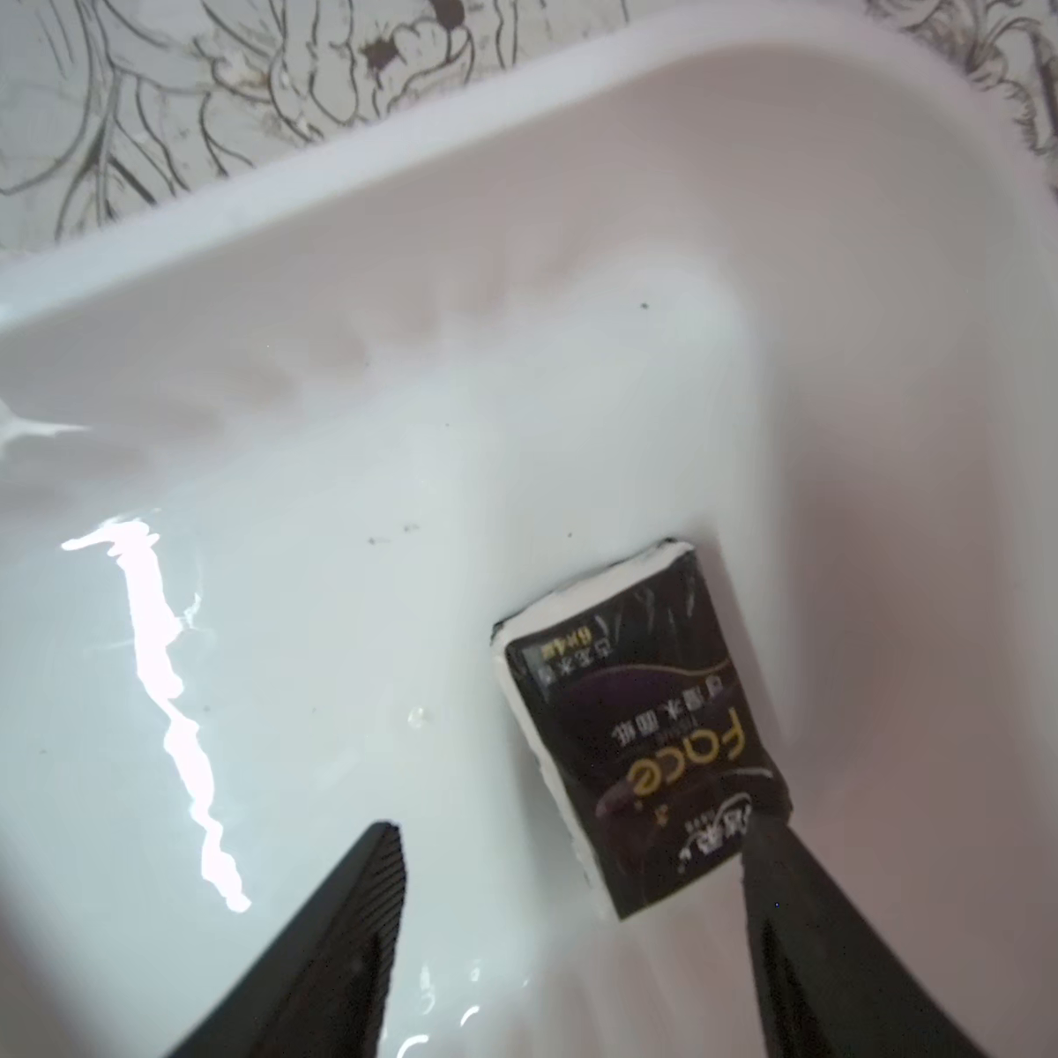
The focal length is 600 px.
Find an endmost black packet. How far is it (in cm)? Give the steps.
Location: (617, 674)
Opposite edges: (544, 774), (743, 684)
Size in the image = √((743 - 544)² + (774 - 684)²) = 218 px
Real size ≈ 4.6 cm
Distance = focal length · real size / size in the image = 600 · 4.6 / 218 = 12.7 cm
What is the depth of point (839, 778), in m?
0.163
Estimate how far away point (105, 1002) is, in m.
0.129
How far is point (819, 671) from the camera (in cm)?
15.9
